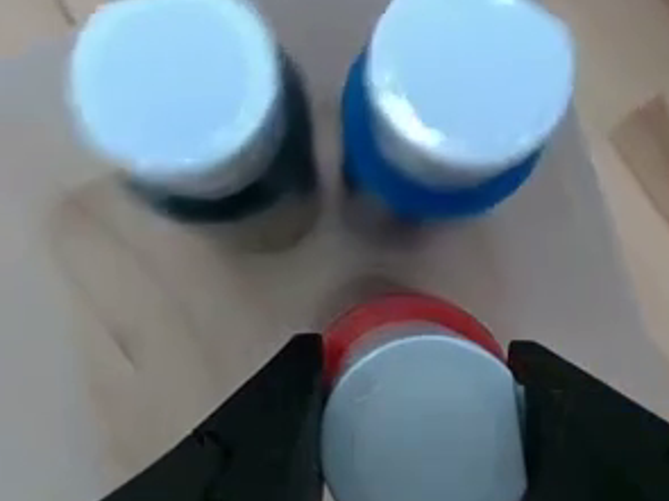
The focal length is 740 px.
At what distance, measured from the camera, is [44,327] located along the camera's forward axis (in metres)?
0.194

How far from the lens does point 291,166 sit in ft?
0.400

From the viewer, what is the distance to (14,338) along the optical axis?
0.637ft

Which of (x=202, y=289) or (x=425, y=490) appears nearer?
(x=425, y=490)

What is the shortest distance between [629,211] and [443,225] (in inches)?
1.97

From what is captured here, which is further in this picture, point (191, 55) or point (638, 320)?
point (638, 320)

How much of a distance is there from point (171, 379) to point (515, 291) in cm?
9.3

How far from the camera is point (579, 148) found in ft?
0.645

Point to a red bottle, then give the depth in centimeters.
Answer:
(404, 427), 8.8 centimeters

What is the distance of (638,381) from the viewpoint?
193 millimetres

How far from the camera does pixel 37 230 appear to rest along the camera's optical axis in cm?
19.6

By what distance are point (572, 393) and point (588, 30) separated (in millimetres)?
144

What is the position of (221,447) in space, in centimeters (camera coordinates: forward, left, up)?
(7.1, 1.1, -1.9)

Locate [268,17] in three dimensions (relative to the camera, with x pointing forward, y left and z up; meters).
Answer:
(0.199, 0.018, 0.063)

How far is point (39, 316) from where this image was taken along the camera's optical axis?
0.638 feet

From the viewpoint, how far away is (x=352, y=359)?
0.302 feet

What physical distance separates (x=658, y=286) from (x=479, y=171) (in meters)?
0.121
